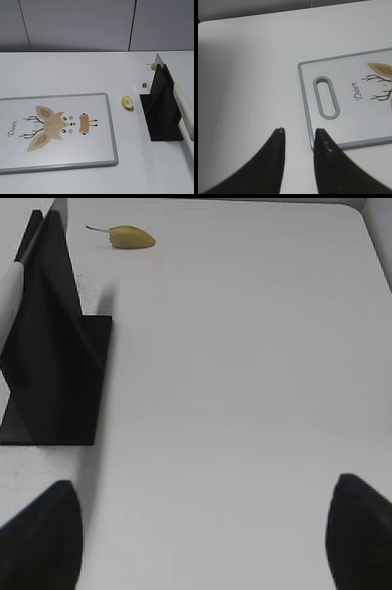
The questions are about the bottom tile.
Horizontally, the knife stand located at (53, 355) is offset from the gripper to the left.
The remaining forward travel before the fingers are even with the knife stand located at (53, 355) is 27.8 cm.
